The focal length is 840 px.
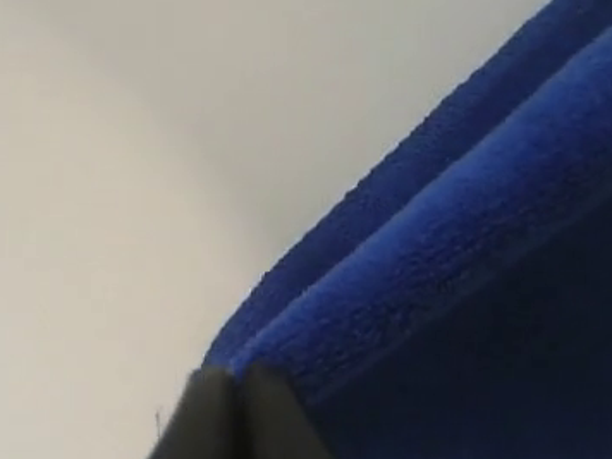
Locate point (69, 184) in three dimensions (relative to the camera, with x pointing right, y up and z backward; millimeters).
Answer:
(-70, 13, -246)

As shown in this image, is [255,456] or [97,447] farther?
[97,447]

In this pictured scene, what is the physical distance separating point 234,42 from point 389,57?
1.76 inches

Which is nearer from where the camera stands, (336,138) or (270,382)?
(270,382)

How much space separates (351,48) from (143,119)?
0.063 m

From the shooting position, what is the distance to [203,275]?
0.773 feet

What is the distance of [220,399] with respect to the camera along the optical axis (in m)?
0.103

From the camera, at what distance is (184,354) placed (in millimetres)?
234

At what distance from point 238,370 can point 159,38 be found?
0.509ft

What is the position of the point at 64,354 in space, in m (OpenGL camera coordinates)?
(-0.070, -0.036, -0.240)

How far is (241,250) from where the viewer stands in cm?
23.5

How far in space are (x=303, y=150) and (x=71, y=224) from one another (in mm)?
72

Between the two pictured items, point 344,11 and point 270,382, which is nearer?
point 270,382

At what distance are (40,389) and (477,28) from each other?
15.8 centimetres

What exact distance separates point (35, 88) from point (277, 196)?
0.083 m

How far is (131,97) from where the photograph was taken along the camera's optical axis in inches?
9.67

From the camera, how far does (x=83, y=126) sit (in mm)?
247

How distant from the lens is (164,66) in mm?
245

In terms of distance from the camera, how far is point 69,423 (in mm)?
238

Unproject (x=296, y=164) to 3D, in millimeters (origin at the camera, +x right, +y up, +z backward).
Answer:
(-3, 18, -235)

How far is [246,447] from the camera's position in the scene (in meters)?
0.095
